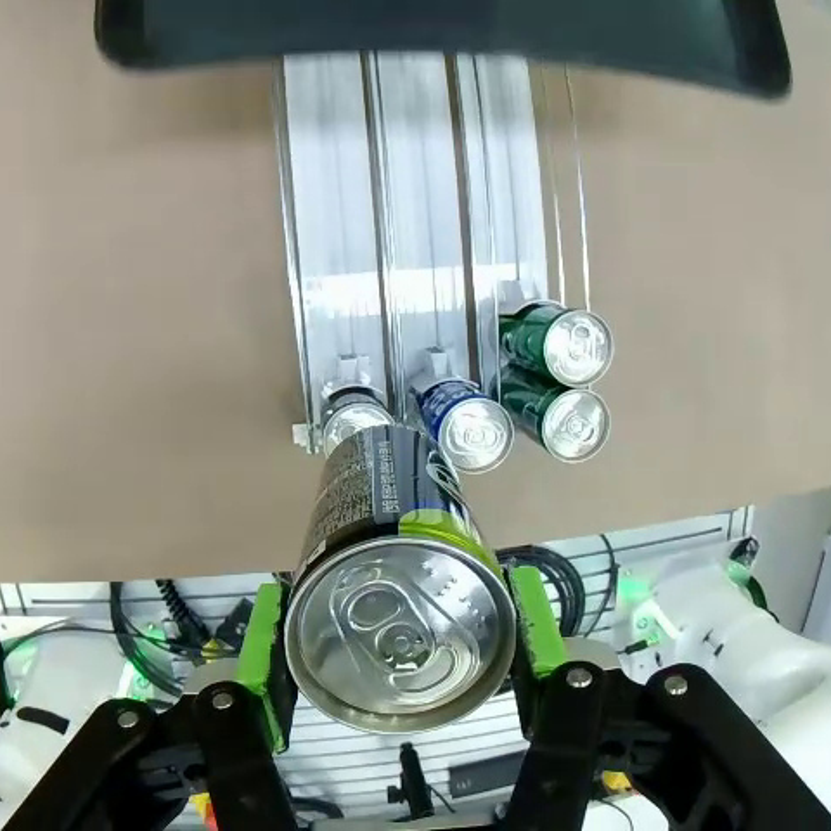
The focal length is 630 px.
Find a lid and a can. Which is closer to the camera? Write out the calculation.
Lid: pixel (399, 627), depth ≈ 12.2 cm
Can: pixel (565, 419), depth ≈ 40.9 cm
Comparison: 12.2 < 40.9
Closer to the camera: lid
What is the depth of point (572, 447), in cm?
41.4
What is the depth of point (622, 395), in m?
0.56
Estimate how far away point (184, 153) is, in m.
0.48
